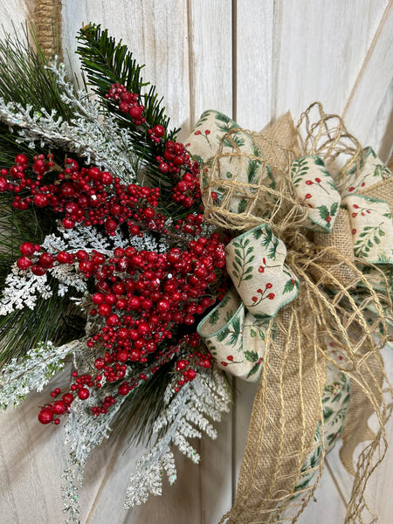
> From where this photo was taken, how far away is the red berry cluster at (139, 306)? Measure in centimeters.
57.0 cm.
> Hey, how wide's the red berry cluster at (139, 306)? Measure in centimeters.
15.7 cm.
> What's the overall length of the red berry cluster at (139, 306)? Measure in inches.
9.7 in.
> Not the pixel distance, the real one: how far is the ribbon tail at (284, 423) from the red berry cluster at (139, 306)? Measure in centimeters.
21.3 cm.
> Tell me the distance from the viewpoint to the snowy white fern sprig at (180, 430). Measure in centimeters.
64.9 cm.
